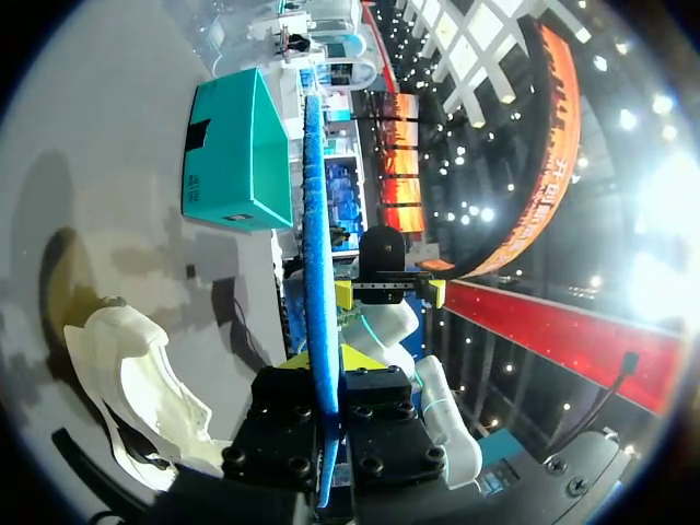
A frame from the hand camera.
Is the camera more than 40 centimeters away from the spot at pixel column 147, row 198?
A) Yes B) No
B
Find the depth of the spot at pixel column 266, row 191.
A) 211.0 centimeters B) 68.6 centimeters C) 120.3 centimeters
B
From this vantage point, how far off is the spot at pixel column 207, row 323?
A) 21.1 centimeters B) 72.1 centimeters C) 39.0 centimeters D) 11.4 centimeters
C
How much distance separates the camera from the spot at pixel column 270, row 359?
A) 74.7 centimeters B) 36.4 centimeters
A
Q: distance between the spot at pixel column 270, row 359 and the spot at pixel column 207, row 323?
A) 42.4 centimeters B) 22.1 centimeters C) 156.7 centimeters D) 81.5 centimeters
A
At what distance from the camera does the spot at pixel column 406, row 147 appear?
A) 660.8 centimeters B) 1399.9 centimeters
A
